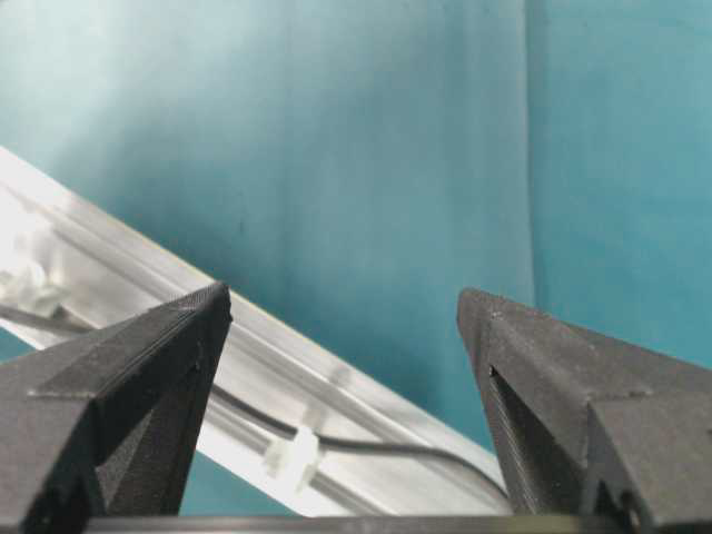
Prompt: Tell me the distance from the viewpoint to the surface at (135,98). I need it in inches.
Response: Approximately 13.1 inches.

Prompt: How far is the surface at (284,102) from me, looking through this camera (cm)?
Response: It's about 33.8 centimeters away.

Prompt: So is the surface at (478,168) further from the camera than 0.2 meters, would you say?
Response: yes

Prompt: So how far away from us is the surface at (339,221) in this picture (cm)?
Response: Approximately 33.1 centimeters.

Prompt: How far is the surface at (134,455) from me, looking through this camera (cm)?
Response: I'd say 11.2 centimeters.

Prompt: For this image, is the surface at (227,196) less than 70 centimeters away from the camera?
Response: yes

